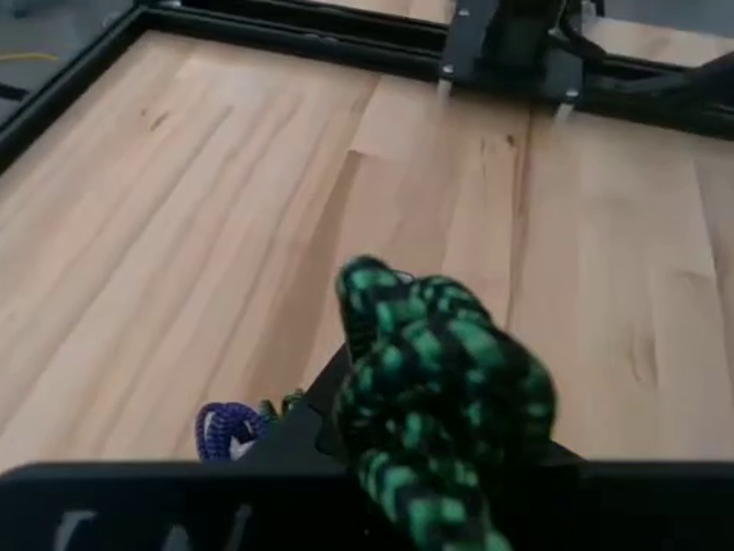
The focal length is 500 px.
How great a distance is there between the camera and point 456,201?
38.0cm

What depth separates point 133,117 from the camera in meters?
0.411

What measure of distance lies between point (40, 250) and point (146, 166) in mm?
101

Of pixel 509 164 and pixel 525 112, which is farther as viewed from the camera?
pixel 525 112

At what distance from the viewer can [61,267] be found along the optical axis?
31.5cm

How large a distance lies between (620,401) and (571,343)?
0.042 meters

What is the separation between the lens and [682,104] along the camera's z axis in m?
0.436

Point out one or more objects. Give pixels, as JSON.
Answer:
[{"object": "green-and-black braided cable", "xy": [438, 381]}]

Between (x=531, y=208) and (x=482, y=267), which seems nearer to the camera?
(x=482, y=267)

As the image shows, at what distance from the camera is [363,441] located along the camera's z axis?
63 millimetres

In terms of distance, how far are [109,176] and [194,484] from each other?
392 millimetres

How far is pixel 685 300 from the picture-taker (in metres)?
0.341

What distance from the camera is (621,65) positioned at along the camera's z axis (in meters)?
0.471

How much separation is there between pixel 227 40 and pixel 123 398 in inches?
14.66

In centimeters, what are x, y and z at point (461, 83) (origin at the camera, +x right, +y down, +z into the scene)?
(8.3, -17.0, 44.5)

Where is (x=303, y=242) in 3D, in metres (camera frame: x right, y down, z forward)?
(-0.045, -0.023, 0.344)

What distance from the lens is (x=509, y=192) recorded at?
39.0 cm

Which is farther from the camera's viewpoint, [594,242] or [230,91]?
[230,91]
